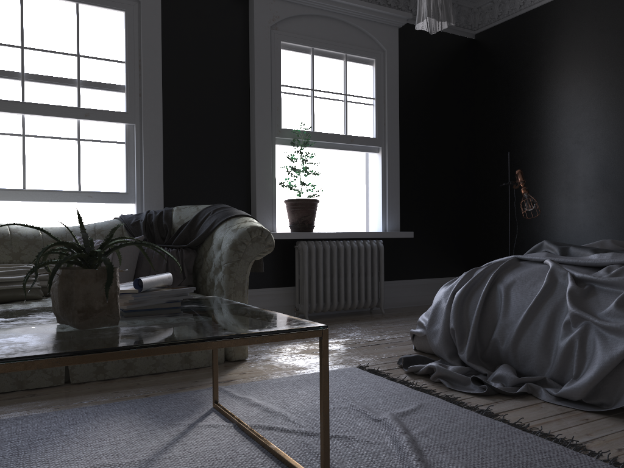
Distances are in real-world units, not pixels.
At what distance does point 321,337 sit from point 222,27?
14.8 feet

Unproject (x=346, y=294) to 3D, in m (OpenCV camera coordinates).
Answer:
(0.37, 0.53, 5.82)

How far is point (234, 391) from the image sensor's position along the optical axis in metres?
2.99

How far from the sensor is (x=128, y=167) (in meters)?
4.93

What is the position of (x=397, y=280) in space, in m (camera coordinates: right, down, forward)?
(1.03, 0.43, 6.53)

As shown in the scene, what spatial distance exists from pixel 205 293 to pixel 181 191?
1497 mm

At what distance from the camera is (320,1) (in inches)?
226

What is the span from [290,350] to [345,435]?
5.97 feet

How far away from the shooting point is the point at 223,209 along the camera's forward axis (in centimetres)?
424

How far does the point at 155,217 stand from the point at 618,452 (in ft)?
11.5

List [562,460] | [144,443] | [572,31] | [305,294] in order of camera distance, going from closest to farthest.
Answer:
[562,460], [144,443], [305,294], [572,31]

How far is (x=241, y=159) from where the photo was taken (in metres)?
5.53

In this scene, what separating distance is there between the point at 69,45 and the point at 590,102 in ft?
17.0

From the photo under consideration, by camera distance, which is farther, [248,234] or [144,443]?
[248,234]

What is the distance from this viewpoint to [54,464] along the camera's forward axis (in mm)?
2043

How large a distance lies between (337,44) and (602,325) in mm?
4364

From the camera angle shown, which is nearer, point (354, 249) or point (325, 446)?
point (325, 446)

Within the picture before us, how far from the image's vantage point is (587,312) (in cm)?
282

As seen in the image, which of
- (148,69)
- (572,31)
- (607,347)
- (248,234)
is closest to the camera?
(607,347)

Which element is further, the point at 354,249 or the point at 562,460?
the point at 354,249

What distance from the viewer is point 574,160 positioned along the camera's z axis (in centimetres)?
593

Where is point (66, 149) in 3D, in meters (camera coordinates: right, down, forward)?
(-2.13, -0.83, 4.70)

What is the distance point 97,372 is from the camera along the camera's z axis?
327cm
